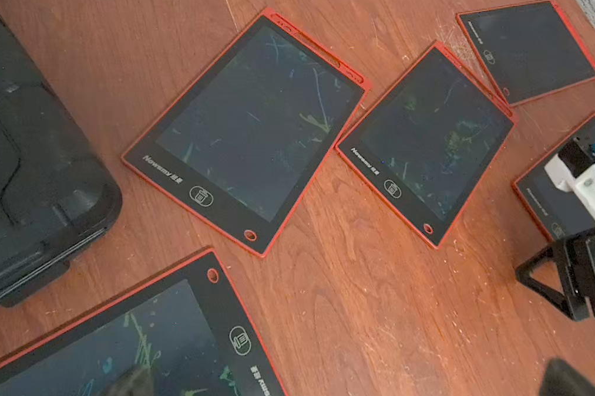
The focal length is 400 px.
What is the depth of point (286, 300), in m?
0.333
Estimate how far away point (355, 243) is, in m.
0.373
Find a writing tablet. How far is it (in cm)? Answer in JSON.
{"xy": [420, 147], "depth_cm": 44.0}
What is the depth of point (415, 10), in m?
0.529
